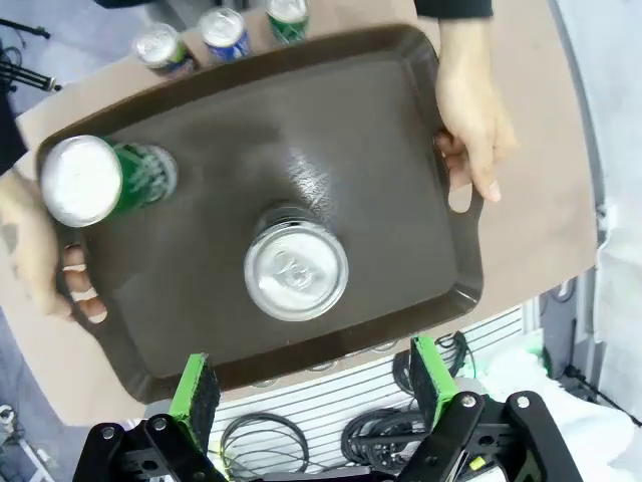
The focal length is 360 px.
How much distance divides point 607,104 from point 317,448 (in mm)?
1839

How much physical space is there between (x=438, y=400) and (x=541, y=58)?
67.8 cm

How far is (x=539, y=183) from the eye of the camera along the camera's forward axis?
0.562 m

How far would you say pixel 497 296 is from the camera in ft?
1.966

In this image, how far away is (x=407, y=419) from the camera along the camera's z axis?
771 millimetres

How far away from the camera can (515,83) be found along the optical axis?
52.1cm

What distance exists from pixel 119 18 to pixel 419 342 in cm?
167.7

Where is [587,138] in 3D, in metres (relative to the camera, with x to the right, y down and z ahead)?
(1.350, -0.534, 1.415)

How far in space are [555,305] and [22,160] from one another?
210.4 centimetres

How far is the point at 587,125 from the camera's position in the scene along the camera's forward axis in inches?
54.66

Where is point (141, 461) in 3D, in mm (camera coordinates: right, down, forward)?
(-53, 65, 86)

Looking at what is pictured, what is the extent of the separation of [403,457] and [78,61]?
1861mm

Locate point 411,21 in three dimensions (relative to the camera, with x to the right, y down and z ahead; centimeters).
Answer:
(14.7, -35.1, 48.6)

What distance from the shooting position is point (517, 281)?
1.962ft

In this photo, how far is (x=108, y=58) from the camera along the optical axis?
1.196 metres

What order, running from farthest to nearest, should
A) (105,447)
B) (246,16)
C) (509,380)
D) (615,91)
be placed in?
(615,91) → (509,380) → (246,16) → (105,447)

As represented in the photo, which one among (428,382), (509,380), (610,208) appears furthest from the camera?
(610,208)

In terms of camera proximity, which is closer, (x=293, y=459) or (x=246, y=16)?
(x=246, y=16)

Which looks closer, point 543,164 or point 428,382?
point 428,382

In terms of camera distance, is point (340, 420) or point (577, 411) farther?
point (340, 420)

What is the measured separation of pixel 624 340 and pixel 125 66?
7.514 ft

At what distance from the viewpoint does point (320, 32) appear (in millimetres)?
478

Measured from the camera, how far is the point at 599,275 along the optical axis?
156.9 centimetres
